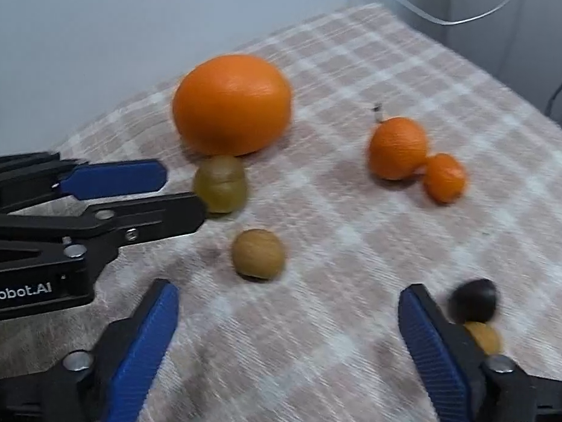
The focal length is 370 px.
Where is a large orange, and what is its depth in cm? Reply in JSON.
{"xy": [233, 105], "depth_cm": 20.4}
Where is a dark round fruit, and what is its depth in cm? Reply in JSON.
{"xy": [474, 301], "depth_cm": 14.6}
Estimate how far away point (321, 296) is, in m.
0.176
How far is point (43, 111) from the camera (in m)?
0.257
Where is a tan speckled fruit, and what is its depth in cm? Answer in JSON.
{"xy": [256, 249], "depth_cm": 17.5}
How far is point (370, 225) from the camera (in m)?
0.198
